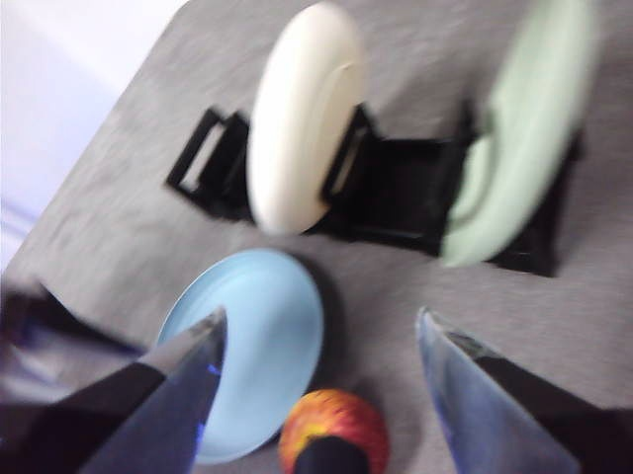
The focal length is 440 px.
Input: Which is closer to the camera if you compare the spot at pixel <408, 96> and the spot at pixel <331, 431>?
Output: the spot at pixel <331, 431>
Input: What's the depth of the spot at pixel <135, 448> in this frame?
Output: 0.079 metres
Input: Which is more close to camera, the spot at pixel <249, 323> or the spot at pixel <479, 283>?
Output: the spot at pixel <479, 283>
